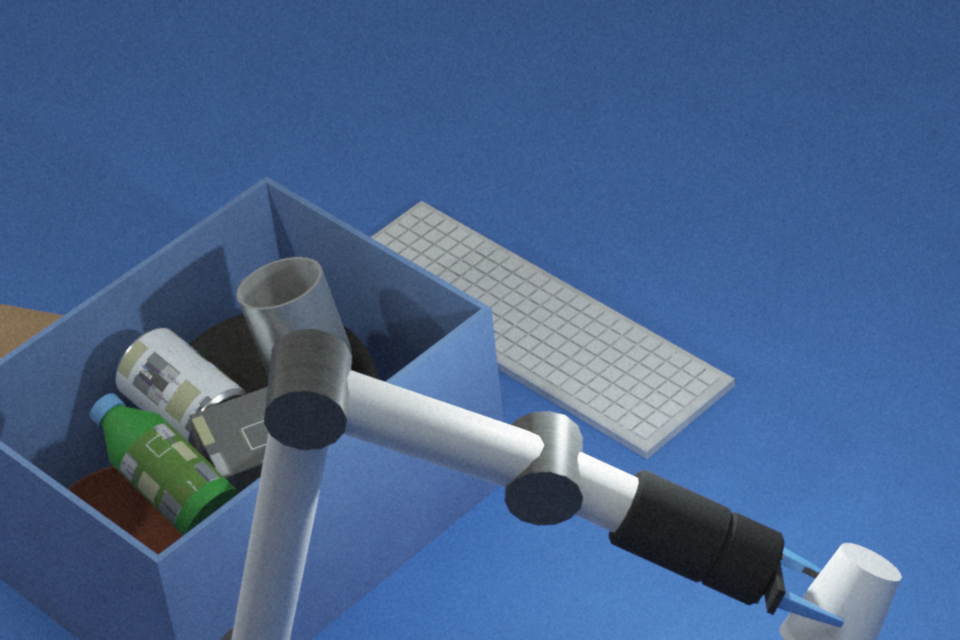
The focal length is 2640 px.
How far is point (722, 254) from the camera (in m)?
2.734
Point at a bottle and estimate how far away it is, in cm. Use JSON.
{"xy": [161, 463], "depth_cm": 227.3}
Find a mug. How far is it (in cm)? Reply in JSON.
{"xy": [287, 303], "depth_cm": 236.8}
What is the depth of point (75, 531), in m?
2.270
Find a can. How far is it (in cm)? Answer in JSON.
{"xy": [172, 379], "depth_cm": 240.0}
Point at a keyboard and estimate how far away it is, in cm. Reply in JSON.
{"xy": [565, 336], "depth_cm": 263.7}
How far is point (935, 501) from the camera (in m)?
2.454
